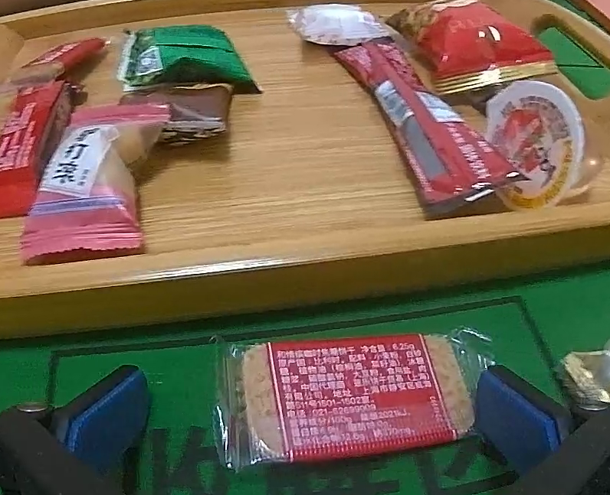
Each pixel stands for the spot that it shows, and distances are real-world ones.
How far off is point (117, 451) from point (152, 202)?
0.108 meters

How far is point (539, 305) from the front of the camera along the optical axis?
18.7 centimetres

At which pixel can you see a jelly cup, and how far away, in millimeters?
(540, 145), 192 millimeters

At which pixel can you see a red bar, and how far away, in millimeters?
(20, 154), 209 millimeters

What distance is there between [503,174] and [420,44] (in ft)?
0.375

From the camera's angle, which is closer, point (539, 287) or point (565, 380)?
point (565, 380)

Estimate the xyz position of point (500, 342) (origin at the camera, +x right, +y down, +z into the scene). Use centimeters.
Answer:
(6.3, 3.1, 17.6)

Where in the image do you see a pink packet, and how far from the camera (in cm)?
[86,195], 18.0 cm

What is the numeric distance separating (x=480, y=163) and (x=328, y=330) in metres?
0.083

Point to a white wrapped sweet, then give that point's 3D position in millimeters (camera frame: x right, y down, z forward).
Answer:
(337, 23), at (17, -118, 285)

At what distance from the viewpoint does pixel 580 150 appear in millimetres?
174

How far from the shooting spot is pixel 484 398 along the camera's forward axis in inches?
5.27

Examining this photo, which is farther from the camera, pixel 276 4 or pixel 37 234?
pixel 276 4

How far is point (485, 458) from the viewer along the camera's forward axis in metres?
0.147

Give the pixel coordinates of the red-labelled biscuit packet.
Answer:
(354, 406)

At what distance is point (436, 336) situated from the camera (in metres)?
0.173

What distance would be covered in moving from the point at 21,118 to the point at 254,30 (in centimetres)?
15.3

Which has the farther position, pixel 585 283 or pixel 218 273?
pixel 585 283

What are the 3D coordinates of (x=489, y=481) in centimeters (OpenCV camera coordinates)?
(5.0, 6.5, 14.2)

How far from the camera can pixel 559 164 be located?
18.4 cm

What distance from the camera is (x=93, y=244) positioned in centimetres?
17.9

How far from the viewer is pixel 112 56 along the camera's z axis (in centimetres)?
30.2

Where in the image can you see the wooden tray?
[241, 282]
